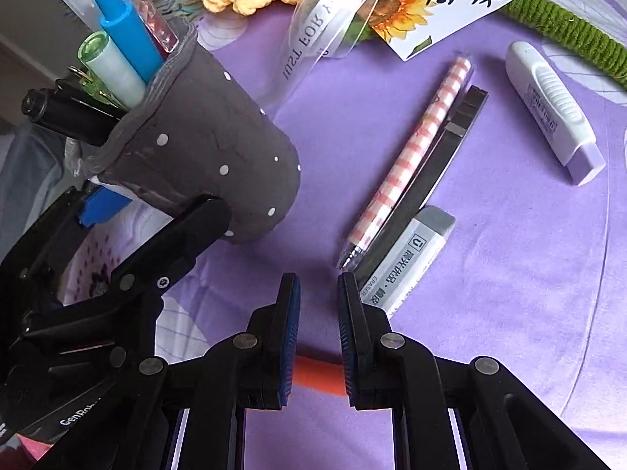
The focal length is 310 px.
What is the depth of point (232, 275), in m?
0.158
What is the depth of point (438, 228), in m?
0.122
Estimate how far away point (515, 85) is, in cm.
13.2
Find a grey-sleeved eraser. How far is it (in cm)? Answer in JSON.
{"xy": [406, 260], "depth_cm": 12.1}
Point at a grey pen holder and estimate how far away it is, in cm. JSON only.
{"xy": [222, 164], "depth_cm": 10.9}
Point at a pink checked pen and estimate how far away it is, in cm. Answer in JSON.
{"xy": [409, 159], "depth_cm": 13.7}
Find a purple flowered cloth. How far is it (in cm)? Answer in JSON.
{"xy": [499, 335], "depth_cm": 10.3}
